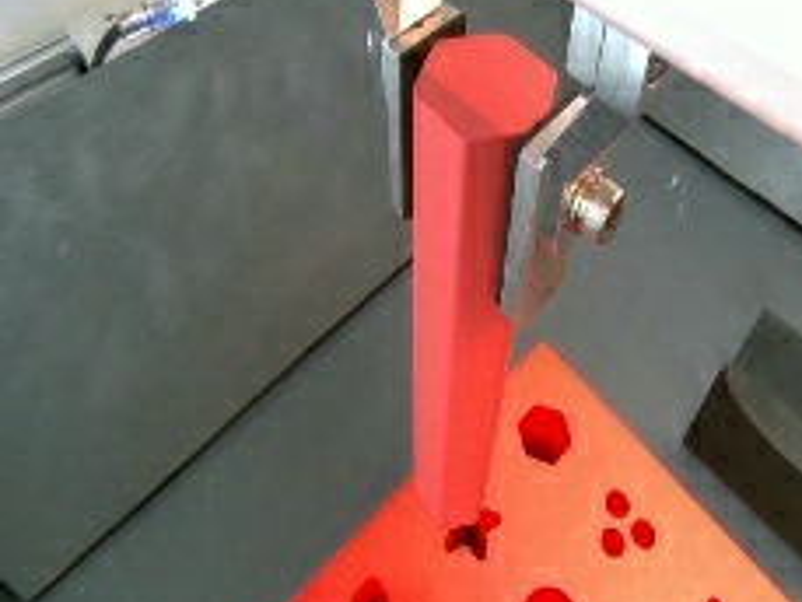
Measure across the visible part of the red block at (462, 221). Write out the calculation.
True size: about 14.7 cm
Edge pixels: (417, 490), (493, 38)
Size in the image = sqrt((493 - 417)^2 + (490 - 38)^2) = 458 px
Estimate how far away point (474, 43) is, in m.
0.14
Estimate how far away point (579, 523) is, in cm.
34.5
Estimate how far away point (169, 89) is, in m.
0.40
